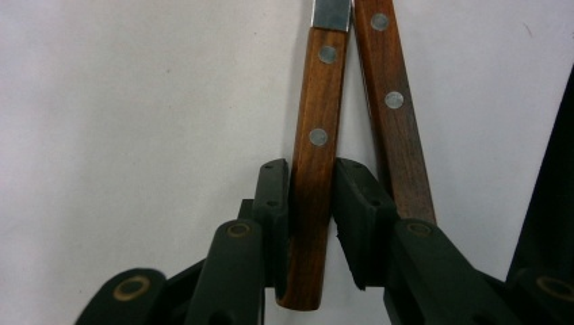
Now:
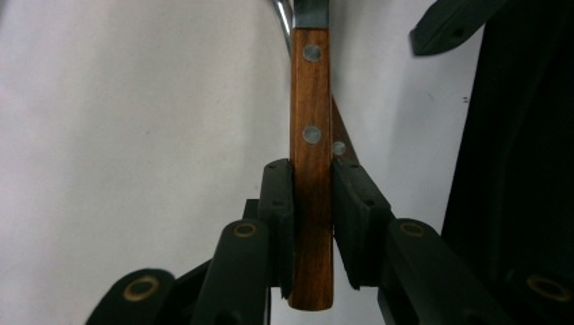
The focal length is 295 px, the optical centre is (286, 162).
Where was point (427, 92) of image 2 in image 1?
[524, 25]
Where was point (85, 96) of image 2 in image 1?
[94, 25]
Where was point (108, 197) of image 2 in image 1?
[122, 147]
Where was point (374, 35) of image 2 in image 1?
out of view
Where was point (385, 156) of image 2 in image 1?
[463, 107]
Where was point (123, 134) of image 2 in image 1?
[140, 72]
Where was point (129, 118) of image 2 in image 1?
[146, 52]
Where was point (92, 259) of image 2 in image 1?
[104, 220]
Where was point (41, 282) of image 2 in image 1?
[47, 243]
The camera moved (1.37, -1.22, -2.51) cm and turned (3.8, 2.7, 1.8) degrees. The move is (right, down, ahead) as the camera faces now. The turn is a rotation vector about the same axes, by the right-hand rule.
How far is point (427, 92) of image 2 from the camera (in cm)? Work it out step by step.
Match in image 1: (524, 25)
Lens distortion: small
Without the rotation = (524, 25) rotated by (-3.8, -2.7, -1.8) degrees = (492, 46)
Disparity in x = 492 - 427 = 65 px
Pixels from centre = 492 - 286 = 206 px
Depth = (focal length * move right - pixels from centre * move ahead) / disparity = (295 * 1.37 - 206 * (-2.51)) / 65 = (404.15 - (-517.06)) / 65 = 921.21 / 65 = 14.2 cm
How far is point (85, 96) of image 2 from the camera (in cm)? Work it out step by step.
Match in image 1: (94, 25)
Lens distortion: small
Without the rotation = (94, 25) rotated by (-3.8, -2.7, -1.8) degrees = (75, 50)
Disparity in y = 50 - 96 = -46 px
Pixels from centre = 50 - 162 = -112 px
Depth = (focal length * move down - pixels from centre * move ahead) / disparity = (295 * (-1.22) - (-112) * (-2.51)) / (-46) = (-359.9 - 281.12) / (-46) = -641.02 / (-46) = 13.9 cm
